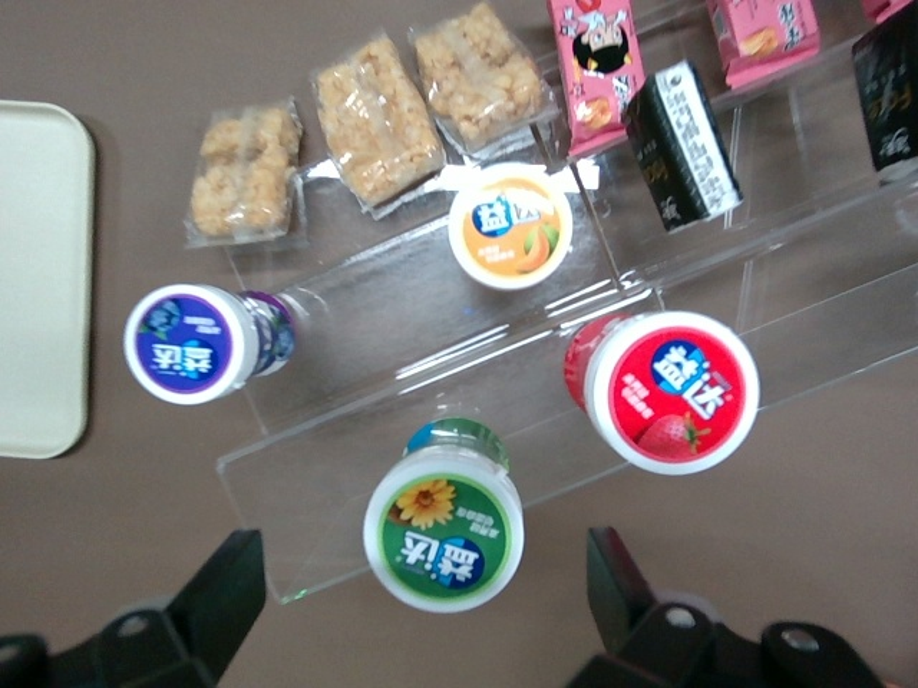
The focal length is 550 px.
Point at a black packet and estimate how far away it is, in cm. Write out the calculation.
Pixel: (670, 125)
Edge pixels: (652, 74), (703, 217)
Size in the image = √((703 − 652)² + (217 − 74)²) = 152 px
Physical size ≈ 7.2 cm
Distance from the camera = focal length × physical size / size in the image = 550 × 7.2 / 152 = 26.1 cm
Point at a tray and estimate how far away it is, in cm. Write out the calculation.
Pixel: (46, 161)
Edge pixels: (47, 103), (47, 457)
Size in the image = 457 − 103 = 354 px
Physical size ≈ 26.8 cm
Distance from the camera = focal length × physical size / size in the image = 550 × 26.8 / 354 = 41.6 cm
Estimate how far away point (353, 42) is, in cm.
40.3
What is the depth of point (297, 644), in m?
0.43
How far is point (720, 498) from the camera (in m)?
0.41
